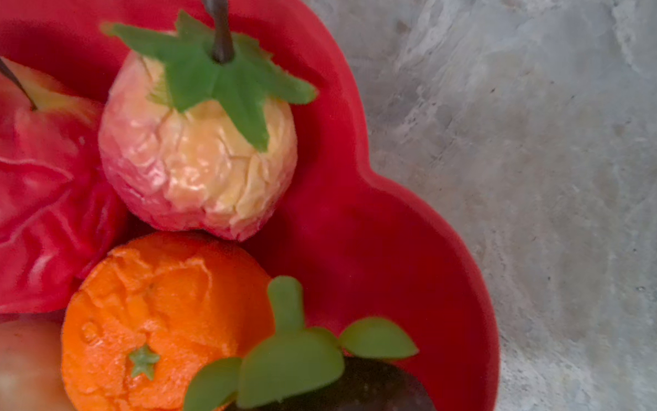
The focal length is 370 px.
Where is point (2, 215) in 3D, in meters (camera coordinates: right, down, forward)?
(-0.082, 0.003, 0.096)

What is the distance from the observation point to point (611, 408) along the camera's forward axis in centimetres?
13.7

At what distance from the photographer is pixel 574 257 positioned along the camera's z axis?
0.457ft

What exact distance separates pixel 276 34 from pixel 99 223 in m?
0.07

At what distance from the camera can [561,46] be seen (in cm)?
14.1

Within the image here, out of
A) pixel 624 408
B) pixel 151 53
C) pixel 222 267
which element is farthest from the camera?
pixel 624 408

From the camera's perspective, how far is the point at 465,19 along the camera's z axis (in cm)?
14.5

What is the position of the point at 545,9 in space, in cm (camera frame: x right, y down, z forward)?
(8.1, -6.7, 14.1)

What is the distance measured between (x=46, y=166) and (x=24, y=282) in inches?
1.26

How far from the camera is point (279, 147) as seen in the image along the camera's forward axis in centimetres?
9.7

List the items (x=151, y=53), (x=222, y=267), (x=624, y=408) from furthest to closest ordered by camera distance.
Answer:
(x=624, y=408) > (x=222, y=267) > (x=151, y=53)

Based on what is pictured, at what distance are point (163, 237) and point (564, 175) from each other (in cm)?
14.3

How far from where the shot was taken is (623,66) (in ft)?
0.45

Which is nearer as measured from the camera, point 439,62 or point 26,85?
point 26,85

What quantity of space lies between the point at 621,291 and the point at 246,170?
0.476 feet

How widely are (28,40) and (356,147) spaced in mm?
105

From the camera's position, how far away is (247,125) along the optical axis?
0.09 meters

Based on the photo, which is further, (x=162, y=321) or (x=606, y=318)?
(x=606, y=318)

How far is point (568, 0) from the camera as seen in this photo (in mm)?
140

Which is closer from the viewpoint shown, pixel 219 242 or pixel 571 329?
pixel 219 242

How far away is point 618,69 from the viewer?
5.44 inches

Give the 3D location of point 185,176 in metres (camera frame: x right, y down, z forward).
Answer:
(-0.034, -0.006, 0.091)
